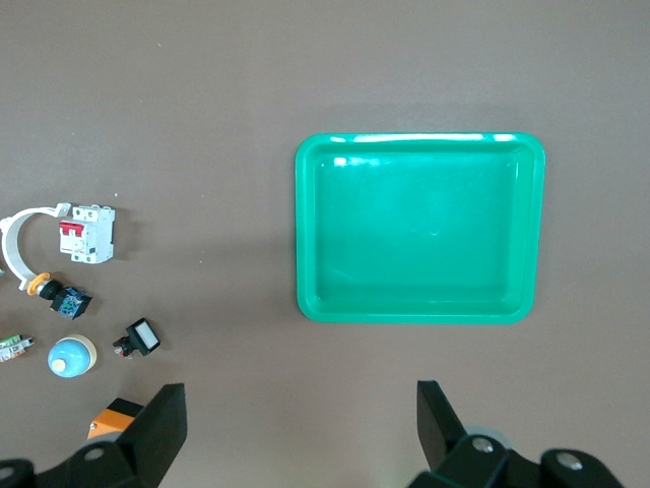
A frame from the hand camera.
[request] In this image, is the green tray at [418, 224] less than 100cm from the tips of the fingers? (Y/N)
[reply] Y
